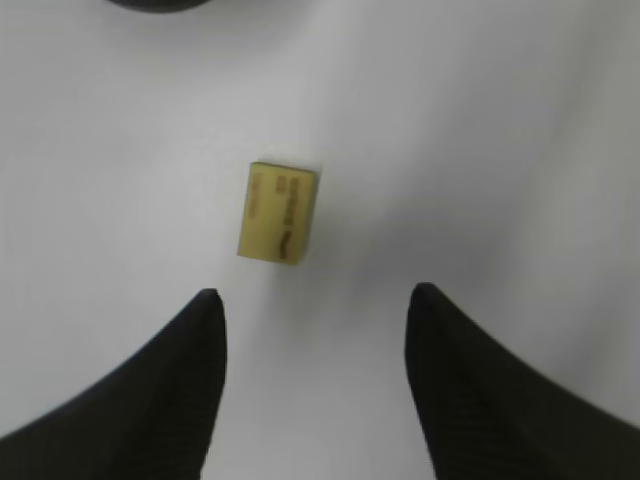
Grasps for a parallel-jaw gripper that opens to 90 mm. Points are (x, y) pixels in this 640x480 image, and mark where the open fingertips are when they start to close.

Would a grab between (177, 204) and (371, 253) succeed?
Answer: Yes

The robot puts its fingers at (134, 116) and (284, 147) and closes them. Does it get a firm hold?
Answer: No

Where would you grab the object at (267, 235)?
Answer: [[212, 200], [345, 223]]

